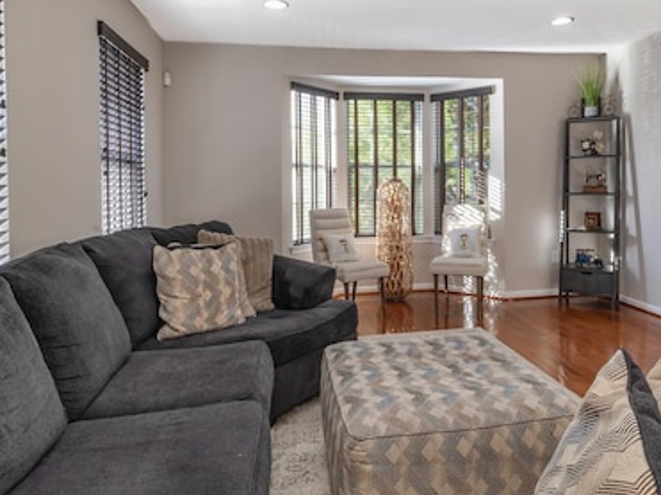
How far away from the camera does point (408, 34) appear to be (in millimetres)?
4147

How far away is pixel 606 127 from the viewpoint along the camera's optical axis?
4.70 metres

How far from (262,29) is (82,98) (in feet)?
6.08

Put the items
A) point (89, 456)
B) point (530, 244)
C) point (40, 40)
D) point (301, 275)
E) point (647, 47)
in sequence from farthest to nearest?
point (530, 244) > point (647, 47) > point (301, 275) > point (40, 40) > point (89, 456)

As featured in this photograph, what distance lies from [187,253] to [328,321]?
861 mm

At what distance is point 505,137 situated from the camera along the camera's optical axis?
482cm

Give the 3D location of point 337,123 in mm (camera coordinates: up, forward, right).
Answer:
(1399, 5421, 94)

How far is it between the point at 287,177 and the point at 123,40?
193 centimetres

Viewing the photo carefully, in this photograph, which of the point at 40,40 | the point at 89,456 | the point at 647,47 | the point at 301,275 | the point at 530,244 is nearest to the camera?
the point at 89,456

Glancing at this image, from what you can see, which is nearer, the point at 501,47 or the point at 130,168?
the point at 130,168

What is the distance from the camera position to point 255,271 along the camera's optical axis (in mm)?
3170

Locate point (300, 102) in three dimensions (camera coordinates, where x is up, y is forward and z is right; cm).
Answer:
(151, 501, -30)

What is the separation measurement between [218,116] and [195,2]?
1266mm

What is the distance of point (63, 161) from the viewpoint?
2541 millimetres

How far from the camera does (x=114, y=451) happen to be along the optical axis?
1.47 metres

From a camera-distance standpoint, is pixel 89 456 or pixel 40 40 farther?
pixel 40 40

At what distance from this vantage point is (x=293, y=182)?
5015mm

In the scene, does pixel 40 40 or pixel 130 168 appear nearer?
pixel 40 40

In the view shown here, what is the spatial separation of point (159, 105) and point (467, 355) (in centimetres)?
352

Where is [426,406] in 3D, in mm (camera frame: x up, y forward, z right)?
(-506, 1642, 318)

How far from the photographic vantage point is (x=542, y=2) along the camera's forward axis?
10.9 feet

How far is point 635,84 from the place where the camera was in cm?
431

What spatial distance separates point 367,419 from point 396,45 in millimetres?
3837
